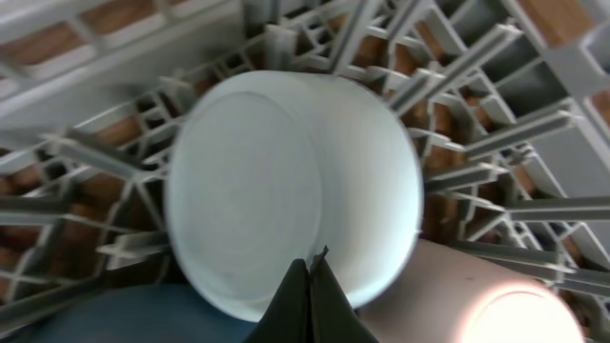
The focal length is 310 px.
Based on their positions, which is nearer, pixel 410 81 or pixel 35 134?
pixel 410 81

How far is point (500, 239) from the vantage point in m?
0.222

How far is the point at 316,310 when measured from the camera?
62mm

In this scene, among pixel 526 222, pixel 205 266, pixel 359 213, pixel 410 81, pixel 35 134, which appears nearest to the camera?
pixel 359 213

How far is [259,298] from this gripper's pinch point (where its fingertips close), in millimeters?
31

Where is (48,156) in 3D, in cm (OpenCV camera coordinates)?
(-16.4, -0.9, 19.8)

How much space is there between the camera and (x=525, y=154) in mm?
229

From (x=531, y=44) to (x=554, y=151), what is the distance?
0.077 metres

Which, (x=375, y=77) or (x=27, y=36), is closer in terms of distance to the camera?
(x=27, y=36)

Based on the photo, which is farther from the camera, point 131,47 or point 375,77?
point 375,77

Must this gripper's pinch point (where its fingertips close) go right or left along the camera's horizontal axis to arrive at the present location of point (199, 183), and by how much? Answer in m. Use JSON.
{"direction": "left", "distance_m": 0.044}

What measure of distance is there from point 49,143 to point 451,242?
0.910 ft

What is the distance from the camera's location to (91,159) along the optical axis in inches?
5.79

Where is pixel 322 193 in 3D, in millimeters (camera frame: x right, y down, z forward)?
(7, 8, 108)

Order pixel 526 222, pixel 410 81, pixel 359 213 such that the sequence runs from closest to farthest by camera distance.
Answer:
pixel 359 213, pixel 410 81, pixel 526 222

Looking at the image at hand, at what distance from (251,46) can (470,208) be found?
192 millimetres

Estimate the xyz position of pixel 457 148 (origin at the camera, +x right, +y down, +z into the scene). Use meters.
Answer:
(0.115, -0.016, 0.228)

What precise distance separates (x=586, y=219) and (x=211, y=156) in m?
0.203

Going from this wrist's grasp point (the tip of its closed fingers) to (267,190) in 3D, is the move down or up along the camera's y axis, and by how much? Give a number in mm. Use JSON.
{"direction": "up", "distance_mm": 27}

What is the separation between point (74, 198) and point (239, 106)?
153 millimetres

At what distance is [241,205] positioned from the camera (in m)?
0.124

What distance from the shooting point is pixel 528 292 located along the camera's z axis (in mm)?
117

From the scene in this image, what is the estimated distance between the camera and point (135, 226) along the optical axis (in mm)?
199

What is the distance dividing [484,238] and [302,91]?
185 mm

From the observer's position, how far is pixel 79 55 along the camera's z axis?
0.526 feet

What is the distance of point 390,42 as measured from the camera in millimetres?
236

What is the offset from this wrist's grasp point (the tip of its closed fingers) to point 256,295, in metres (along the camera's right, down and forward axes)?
(-0.017, 0.013, 0.023)
